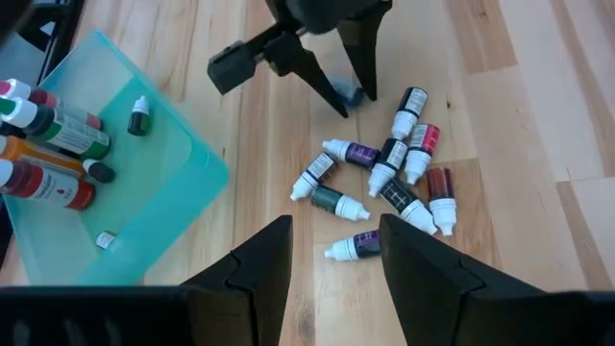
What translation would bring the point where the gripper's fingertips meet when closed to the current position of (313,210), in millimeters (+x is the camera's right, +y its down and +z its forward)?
(-7, 11, 156)

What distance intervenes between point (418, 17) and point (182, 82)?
0.273 meters

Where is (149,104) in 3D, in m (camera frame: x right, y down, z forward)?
(-0.197, -0.088, 0.381)

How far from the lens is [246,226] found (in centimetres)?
28.3

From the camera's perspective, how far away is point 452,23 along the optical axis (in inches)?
10.99

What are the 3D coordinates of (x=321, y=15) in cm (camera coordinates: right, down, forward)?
(0.6, -8.5, 16.4)

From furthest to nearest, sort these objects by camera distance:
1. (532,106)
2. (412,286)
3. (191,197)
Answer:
(191,197) > (532,106) > (412,286)

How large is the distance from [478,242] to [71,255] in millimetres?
371

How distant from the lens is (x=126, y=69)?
1.312 ft

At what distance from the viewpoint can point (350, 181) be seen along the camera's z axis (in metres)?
0.262

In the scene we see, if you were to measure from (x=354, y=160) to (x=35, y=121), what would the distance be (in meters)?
0.320

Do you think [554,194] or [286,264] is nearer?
[286,264]

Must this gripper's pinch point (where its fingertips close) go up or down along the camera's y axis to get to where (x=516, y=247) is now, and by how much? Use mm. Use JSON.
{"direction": "down", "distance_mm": 29}

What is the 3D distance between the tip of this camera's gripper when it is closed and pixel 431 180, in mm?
142

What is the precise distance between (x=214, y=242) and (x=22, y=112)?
22.8cm

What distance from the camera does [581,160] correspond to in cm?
21.2

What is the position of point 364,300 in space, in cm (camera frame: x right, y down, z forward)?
(4.1, 9.2, 23.0)

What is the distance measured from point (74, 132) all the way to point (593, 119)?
47.5cm

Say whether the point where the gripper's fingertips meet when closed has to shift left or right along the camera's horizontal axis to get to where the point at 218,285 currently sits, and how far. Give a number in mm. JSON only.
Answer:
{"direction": "left", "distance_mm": 28}

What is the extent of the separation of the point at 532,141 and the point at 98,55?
45.9 centimetres

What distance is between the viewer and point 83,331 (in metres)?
0.035

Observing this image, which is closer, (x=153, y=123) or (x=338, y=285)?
(x=338, y=285)

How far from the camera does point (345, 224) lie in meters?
0.253

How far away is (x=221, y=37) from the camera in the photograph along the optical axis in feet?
1.240

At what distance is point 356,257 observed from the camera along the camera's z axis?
0.228 meters

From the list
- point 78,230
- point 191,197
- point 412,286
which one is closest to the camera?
point 412,286
